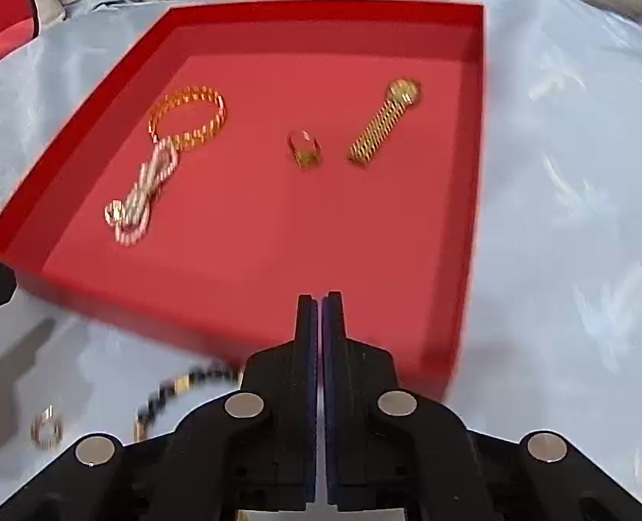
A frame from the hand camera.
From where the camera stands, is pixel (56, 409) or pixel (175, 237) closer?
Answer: pixel (56, 409)
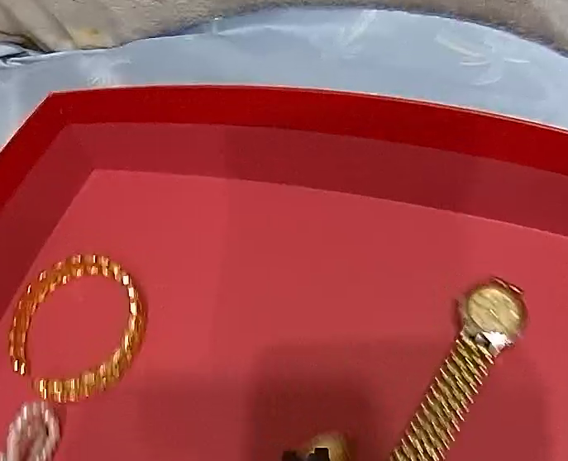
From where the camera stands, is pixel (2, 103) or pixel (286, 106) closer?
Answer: pixel (286, 106)
